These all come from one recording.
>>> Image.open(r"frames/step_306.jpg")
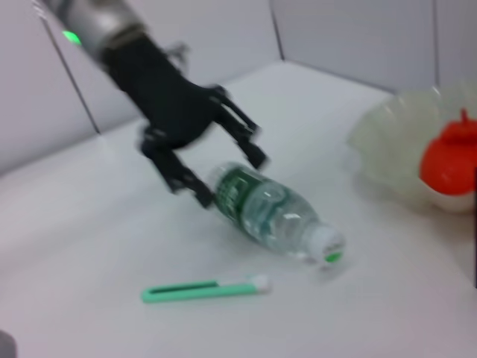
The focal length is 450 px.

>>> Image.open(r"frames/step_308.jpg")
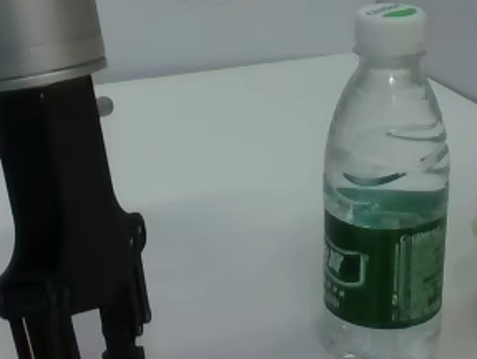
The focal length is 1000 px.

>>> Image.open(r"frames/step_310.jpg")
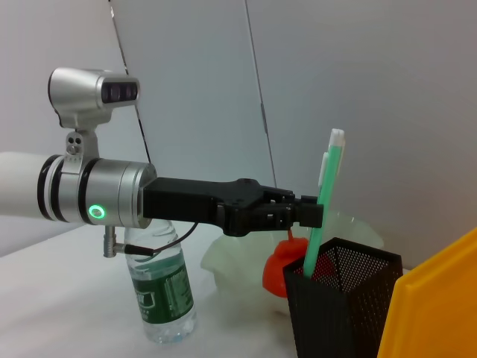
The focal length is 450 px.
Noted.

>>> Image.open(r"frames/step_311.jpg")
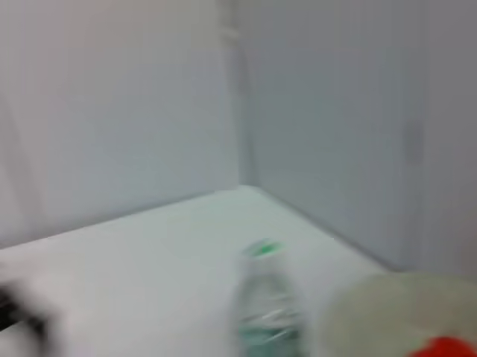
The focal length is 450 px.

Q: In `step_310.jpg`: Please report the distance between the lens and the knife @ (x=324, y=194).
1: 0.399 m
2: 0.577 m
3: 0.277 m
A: 1
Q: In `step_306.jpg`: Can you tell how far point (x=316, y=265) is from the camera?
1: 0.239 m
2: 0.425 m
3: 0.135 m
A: 2
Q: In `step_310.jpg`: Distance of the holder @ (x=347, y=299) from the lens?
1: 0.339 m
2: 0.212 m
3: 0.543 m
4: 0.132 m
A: 1
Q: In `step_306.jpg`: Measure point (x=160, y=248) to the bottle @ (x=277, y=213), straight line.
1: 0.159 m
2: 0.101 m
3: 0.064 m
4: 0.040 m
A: 1
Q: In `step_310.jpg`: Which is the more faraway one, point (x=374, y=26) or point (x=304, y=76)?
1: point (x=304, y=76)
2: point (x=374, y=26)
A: 1
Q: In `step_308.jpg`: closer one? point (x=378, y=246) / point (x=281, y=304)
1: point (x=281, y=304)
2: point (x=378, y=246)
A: 2
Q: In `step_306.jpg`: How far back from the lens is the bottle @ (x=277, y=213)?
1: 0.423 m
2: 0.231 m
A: 1
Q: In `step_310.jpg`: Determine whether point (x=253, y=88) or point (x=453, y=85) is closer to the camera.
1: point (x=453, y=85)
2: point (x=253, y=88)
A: 1
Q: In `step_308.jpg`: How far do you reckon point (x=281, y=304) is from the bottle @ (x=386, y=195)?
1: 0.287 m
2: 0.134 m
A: 2
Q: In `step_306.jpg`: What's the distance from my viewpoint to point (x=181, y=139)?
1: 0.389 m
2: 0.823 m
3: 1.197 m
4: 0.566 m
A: 1
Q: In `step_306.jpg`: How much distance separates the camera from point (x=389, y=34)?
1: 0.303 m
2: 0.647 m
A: 2
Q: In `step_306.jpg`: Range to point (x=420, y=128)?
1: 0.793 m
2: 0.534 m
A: 2
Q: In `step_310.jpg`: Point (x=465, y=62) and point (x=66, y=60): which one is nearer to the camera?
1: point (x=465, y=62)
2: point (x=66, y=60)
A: 1
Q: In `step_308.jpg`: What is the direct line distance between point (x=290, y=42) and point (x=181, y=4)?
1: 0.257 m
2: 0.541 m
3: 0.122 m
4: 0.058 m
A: 3
